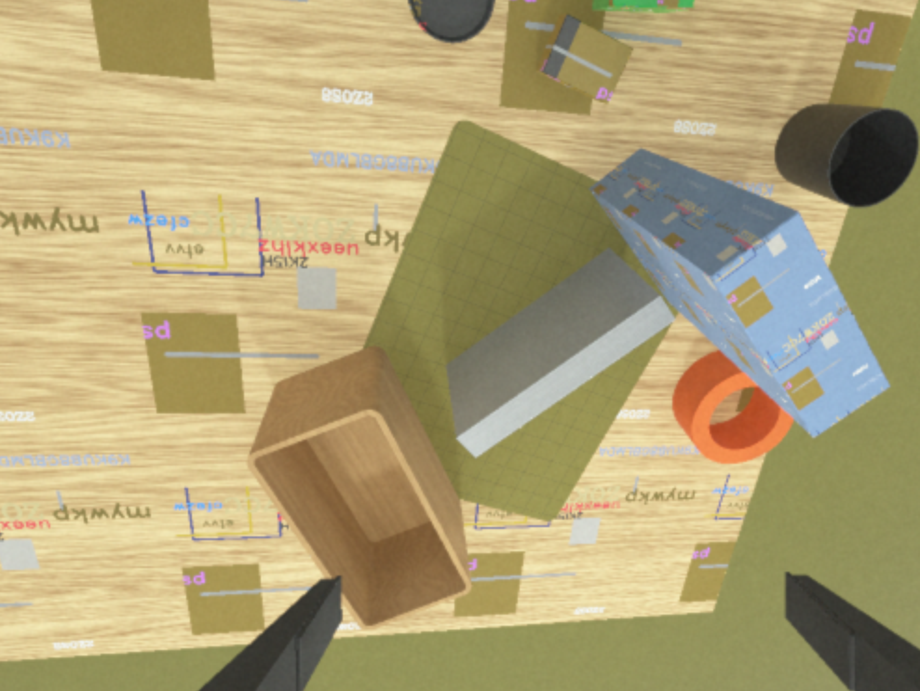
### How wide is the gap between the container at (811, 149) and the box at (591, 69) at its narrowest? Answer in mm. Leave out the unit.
166

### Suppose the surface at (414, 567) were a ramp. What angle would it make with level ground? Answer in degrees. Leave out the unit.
90

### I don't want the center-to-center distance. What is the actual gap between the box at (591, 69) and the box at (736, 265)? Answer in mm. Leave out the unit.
55

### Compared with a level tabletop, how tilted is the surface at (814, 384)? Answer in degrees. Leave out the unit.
0

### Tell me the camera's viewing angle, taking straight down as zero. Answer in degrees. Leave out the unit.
27

